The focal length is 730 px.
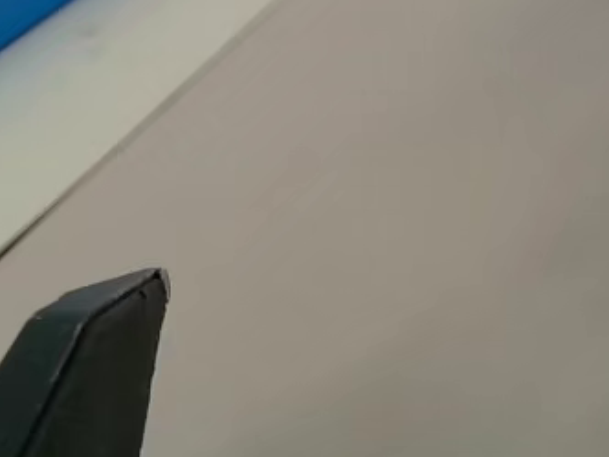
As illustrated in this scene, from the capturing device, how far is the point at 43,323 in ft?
0.248

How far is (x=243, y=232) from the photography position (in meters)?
0.194

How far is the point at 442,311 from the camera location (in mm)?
146

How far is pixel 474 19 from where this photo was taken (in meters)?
0.245

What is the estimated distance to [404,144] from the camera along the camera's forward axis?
0.199 metres

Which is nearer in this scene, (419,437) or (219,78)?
(419,437)

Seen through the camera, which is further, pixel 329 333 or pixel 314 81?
pixel 314 81

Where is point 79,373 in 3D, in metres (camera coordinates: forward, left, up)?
(0.072, 0.022, -0.014)

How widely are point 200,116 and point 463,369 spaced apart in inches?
6.29

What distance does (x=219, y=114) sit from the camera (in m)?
0.258

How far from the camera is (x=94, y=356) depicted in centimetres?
7.5

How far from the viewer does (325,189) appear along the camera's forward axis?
195mm

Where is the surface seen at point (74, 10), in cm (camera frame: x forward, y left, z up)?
(43.4, 13.3, 12.7)

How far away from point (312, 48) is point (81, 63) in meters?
0.136

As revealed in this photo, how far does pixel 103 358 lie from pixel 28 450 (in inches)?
0.65

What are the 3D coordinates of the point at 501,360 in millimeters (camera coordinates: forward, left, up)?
(130, -36, -24)

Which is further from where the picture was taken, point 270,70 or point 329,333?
point 270,70

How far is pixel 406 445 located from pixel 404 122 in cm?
10.9

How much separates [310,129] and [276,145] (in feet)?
0.039

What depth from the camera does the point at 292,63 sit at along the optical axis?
0.271 metres

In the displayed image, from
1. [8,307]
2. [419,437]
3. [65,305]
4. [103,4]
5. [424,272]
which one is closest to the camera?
[65,305]

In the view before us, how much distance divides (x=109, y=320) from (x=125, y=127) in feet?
0.682

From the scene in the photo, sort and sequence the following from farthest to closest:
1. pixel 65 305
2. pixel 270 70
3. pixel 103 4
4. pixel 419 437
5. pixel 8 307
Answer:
1. pixel 103 4
2. pixel 270 70
3. pixel 8 307
4. pixel 419 437
5. pixel 65 305
